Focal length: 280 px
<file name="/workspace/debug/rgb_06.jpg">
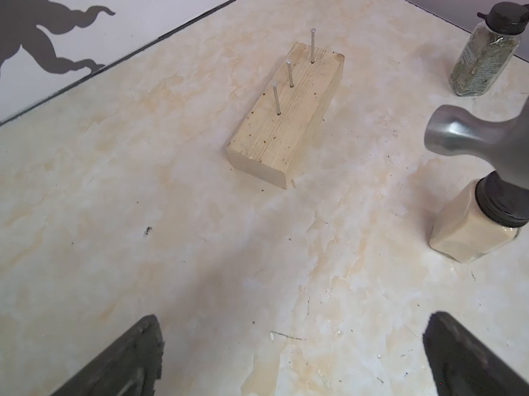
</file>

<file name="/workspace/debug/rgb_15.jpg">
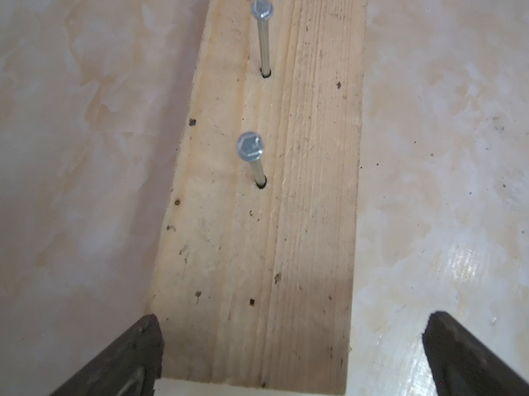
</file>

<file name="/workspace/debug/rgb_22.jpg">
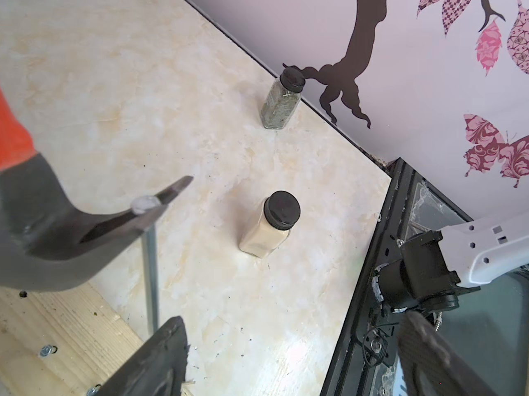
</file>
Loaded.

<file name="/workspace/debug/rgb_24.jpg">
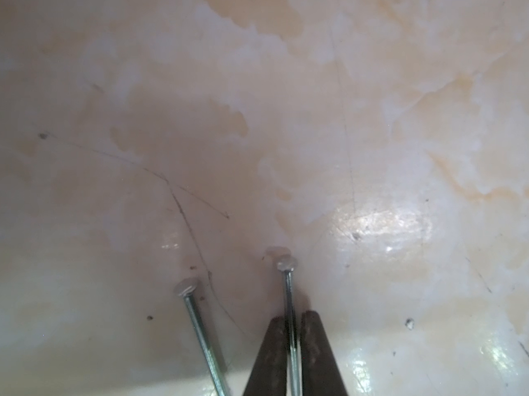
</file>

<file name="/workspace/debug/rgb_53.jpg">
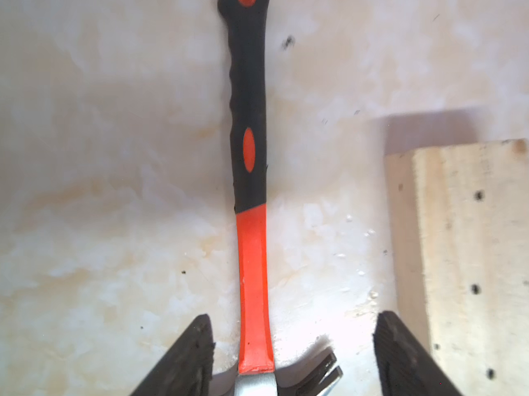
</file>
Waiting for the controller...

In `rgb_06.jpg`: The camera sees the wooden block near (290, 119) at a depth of 34.6 centimetres.
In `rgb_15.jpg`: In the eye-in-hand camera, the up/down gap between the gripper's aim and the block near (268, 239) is 1.5 centimetres up.
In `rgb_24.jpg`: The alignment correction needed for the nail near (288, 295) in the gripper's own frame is 0.1 centimetres to the left and 1.3 centimetres up.
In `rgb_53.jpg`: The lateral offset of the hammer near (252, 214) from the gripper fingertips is 2.5 centimetres to the left.
